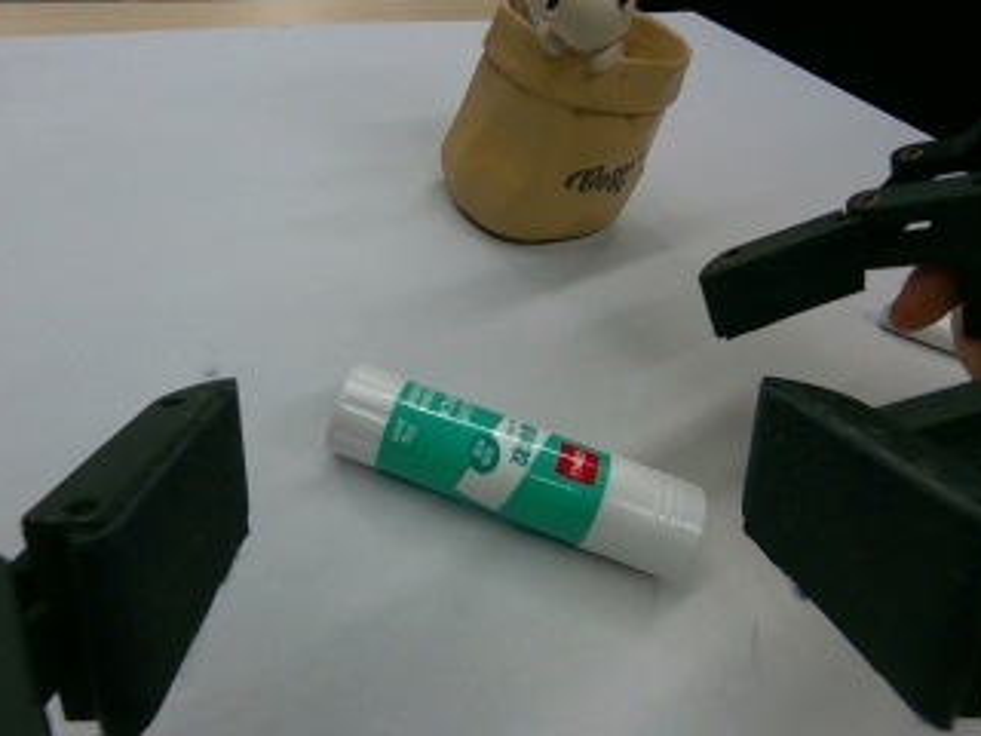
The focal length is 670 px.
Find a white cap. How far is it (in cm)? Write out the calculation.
Position in the image: (369, 391)
Edge pixels: (348, 455), (378, 368)
Size in the image = √((378 − 348)² + (455 − 368)²) = 92 px
Actual size ≈ 2.4 cm
Depth = focal length × actual size ÷ size in the image = 670 × 2.4 ÷ 92 = 17.5 cm
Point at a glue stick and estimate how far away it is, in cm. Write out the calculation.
Position in the image: (577, 495)
Edge pixels: (339, 404), (698, 539)
Size in the image = √((698 − 339)² + (539 − 404)²) = 384 px
Actual size ≈ 9.4 cm
Depth = focal length × actual size ÷ size in the image = 670 × 9.4 ÷ 384 = 16.4 cm
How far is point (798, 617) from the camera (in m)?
0.177
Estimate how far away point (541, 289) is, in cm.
25.8
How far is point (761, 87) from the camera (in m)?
0.498
